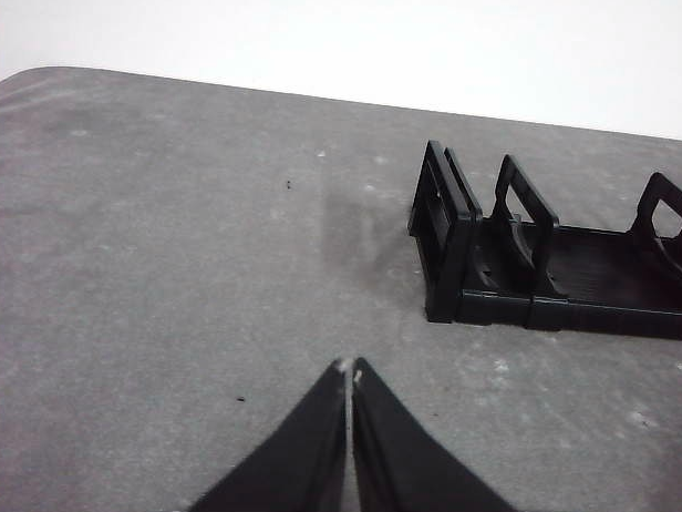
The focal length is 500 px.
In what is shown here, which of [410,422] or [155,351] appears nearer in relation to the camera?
[410,422]

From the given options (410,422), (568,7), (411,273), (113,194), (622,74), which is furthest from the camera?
(622,74)

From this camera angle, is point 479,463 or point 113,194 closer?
point 479,463

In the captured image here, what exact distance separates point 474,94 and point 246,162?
375 millimetres

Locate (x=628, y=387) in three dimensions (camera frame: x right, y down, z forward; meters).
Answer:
(0.169, 0.077, 0.294)

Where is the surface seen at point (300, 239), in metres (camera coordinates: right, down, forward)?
(-0.031, -0.012, 0.386)

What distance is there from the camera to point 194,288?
32.2 centimetres

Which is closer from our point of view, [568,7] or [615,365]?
[615,365]

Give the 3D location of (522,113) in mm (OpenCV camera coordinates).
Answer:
(259, -204, 718)

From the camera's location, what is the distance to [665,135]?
73.8cm

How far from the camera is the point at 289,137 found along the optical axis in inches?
21.99

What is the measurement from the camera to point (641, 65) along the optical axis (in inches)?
26.82

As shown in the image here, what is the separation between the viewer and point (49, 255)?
334 millimetres

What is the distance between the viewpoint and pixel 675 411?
0.927 feet

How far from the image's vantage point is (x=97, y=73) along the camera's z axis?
2.177 feet

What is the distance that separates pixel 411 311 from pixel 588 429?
119 millimetres

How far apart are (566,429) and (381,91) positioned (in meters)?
0.544

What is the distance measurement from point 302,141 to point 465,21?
0.939ft

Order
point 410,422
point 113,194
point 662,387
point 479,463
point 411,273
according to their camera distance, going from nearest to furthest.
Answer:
point 410,422 < point 479,463 < point 662,387 < point 411,273 < point 113,194

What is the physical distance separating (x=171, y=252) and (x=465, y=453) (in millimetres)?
231

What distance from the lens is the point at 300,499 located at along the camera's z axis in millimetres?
70

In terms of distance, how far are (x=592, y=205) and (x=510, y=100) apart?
263mm

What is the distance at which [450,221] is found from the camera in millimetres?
295
